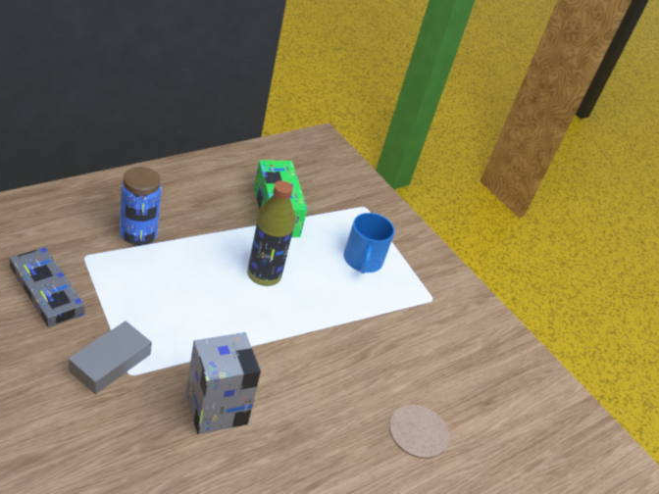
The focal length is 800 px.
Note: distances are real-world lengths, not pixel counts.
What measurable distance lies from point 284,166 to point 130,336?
0.475m

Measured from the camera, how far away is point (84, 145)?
5.761ft

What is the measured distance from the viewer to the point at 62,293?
4.018 ft

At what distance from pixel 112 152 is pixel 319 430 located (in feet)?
3.070

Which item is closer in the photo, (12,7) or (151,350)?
(151,350)

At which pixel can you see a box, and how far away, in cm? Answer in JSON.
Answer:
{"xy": [222, 382], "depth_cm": 105.5}

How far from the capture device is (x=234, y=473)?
42.99 inches

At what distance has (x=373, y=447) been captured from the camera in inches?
46.10

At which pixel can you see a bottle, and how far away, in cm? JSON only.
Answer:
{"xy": [273, 236], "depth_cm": 128.3}

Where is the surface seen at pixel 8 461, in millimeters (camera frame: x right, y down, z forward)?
(-419, 280, 1036)

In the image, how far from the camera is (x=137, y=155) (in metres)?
1.862

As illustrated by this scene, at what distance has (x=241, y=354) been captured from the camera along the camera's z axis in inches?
42.61

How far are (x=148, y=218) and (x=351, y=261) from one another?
14.35 inches

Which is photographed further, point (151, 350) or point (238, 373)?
point (151, 350)

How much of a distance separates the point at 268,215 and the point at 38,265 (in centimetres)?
37.1

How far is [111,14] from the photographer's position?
1.577m

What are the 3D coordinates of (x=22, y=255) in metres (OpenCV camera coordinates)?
(-0.489, 0.013, 1.264)

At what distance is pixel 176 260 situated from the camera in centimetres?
136.1

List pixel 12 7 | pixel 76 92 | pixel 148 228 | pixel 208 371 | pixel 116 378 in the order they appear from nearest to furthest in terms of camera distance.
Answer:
pixel 208 371 < pixel 116 378 < pixel 148 228 < pixel 12 7 < pixel 76 92

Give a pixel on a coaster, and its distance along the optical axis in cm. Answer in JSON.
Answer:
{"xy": [419, 431], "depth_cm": 120.4}
